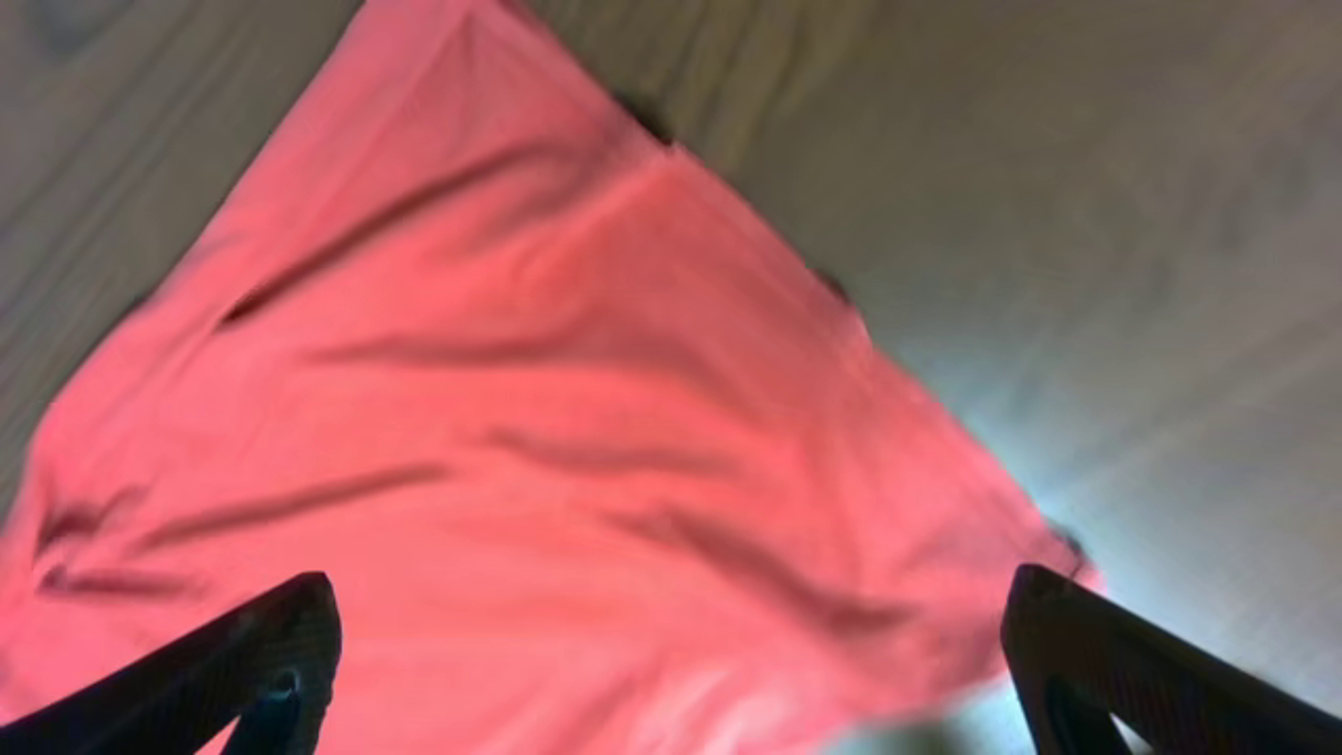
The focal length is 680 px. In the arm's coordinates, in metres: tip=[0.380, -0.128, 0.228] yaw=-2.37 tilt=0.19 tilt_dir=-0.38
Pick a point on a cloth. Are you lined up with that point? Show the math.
Cloth: pixel (487, 386)
Where the gripper would land: (707, 324)
Gap right in the image ~ -0.111 m
Gap up in the image ~ -0.035 m
Image right, in the arm's axes = (cos(yaw), sin(yaw)) = (cos(-2.37), sin(-2.37)) = (-0.717, -0.697)
Image up, in the arm's axes = (-sin(yaw), cos(yaw)) = (0.697, -0.717)
Move = gap right * image right + gap up * image up = -0.111 * (-0.717, -0.697) + (-0.035) * (0.697, -0.717) = (0.055, 0.102) m
New position = tip + move = (0.380, -0.128) + (0.055, 0.102) = (0.435, -0.026) m
Length of the move = sqrt(0.055**2 + 0.102**2) = 0.116 m
Lined up (within 0.02 m)? 0.116 >= 0.02, so no
